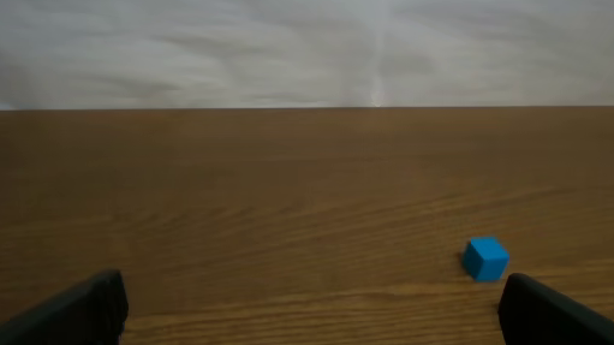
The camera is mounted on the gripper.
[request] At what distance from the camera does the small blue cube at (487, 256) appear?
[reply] That's 33.6 centimeters.
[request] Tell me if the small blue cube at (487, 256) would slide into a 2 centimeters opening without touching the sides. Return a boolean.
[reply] false
